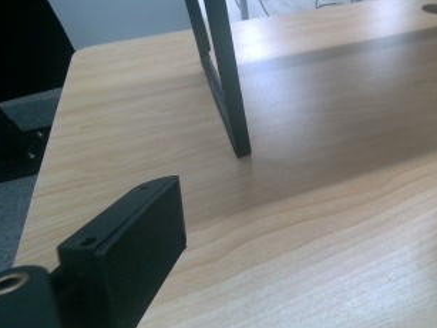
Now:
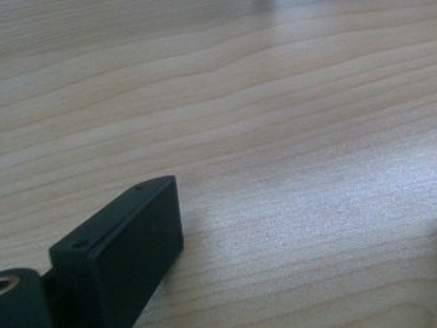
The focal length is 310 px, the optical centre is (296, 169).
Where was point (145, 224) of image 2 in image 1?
on the gripper
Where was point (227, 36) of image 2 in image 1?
[224, 231]
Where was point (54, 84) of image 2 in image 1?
hidden
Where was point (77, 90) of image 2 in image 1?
hidden
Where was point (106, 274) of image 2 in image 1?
on the gripper
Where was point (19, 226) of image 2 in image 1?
out of view
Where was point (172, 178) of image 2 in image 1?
on the gripper
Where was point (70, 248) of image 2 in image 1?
on the gripper
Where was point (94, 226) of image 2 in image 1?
on the gripper
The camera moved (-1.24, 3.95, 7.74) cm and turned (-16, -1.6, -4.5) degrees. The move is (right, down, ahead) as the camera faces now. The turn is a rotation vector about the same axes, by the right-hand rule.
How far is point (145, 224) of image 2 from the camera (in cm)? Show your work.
In image 1: it moves with the camera, so can't triangulate
Depth by eye ≈ 7.0 cm
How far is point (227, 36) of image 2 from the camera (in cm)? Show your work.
In image 1: (224, 231)
Lens distortion: small
Without the rotation = (224, 231) rotated by (16, 1.6, 4.5) degrees = (233, 138)
Disparity in y = 138 - 36 = 102 px
Pixels from centre = 138 - 169 = -31 px
Depth = (focal length × move down - pixels from centre × move ahead) / disparity = (310 × 3.95 - (-31) × 7.74) / 102 = (1224.5 - (-239.94)) / 102 = 1464.44 / 102 = 14.4 cm
